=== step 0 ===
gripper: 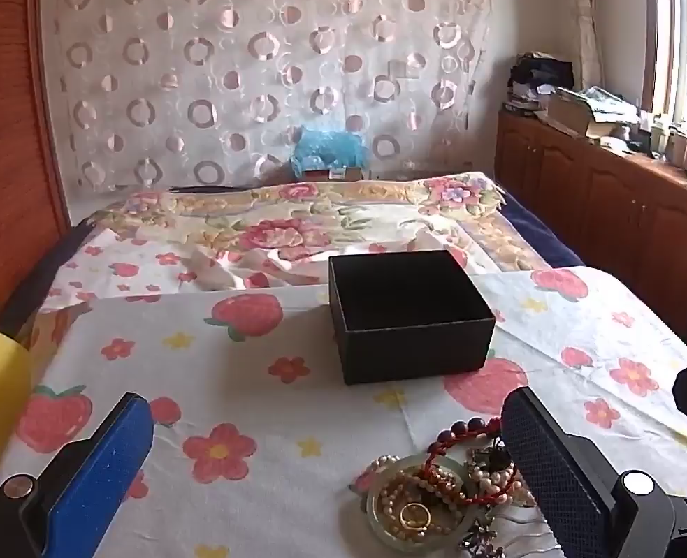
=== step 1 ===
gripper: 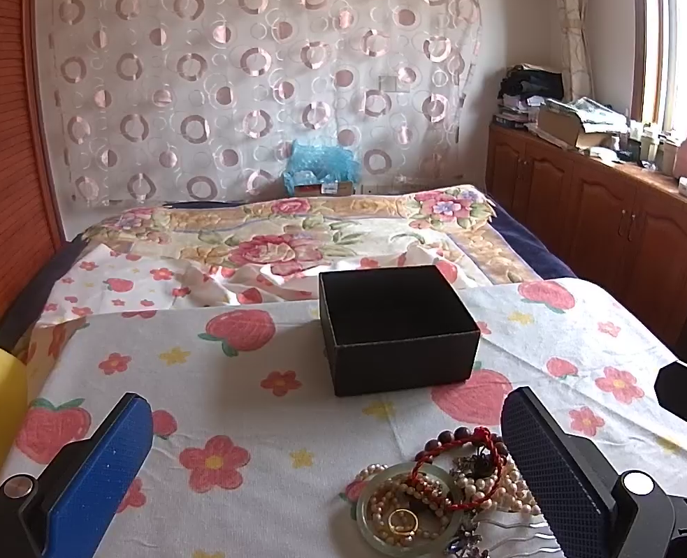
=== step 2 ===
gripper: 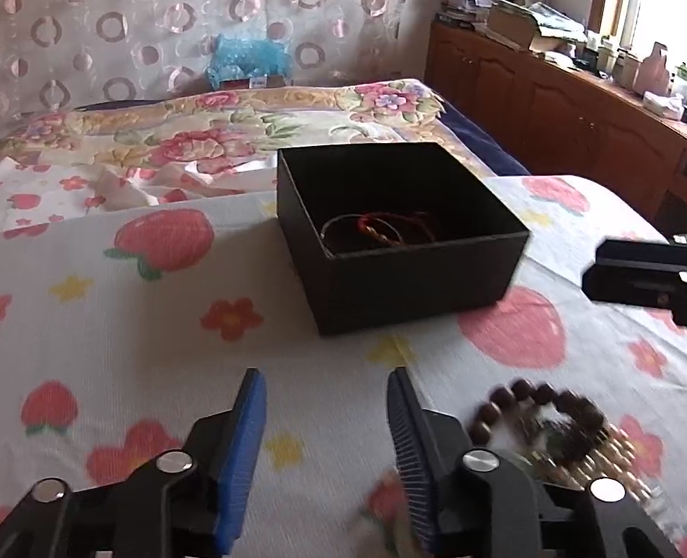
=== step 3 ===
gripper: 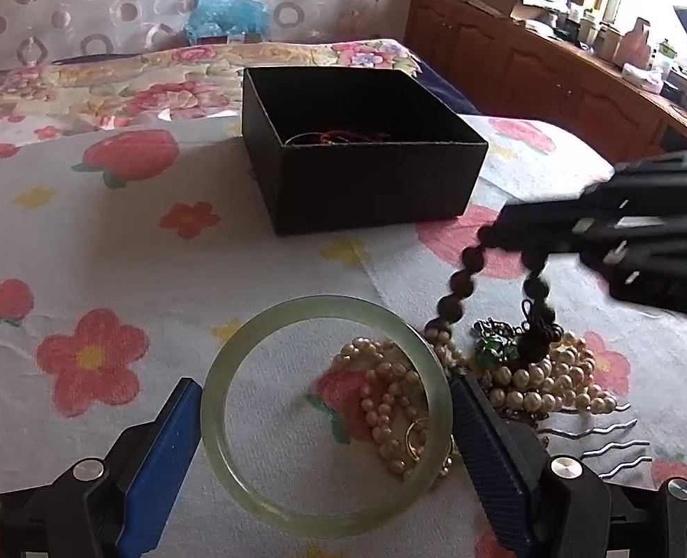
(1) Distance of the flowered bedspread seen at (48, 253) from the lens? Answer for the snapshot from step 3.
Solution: Approximately 0.7 feet
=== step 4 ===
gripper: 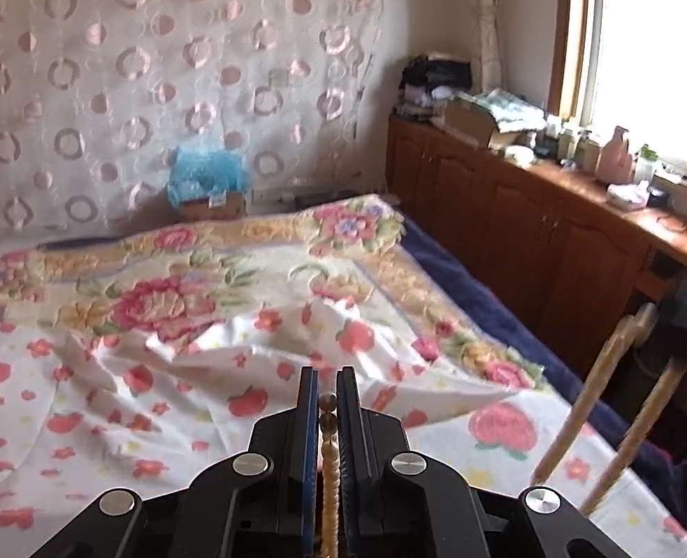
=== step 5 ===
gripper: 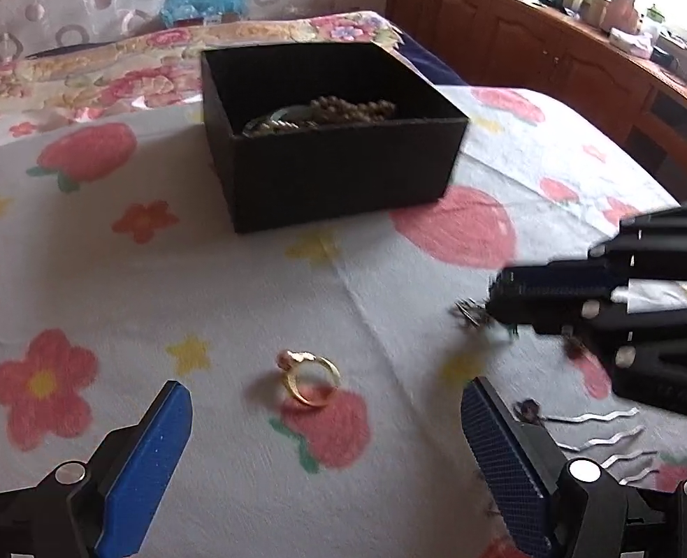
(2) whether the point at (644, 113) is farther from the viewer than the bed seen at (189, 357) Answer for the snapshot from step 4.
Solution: Yep
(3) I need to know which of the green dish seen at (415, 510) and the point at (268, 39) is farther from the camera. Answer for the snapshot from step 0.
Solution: The point at (268, 39)
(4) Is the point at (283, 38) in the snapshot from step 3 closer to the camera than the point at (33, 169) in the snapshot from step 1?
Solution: Nope
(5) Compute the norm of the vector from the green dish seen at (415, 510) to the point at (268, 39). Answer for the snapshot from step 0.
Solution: Approximately 6.9 feet
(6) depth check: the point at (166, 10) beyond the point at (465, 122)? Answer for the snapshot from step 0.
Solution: Nope
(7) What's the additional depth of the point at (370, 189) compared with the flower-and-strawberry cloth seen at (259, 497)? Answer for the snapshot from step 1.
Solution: Approximately 6.6 feet
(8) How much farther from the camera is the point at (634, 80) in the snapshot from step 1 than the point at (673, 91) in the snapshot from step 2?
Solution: 1.3 feet
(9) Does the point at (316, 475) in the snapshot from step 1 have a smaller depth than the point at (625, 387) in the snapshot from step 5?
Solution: Nope
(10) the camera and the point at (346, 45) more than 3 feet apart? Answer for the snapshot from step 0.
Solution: Yep
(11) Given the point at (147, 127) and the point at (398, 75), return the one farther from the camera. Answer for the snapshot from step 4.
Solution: The point at (398, 75)
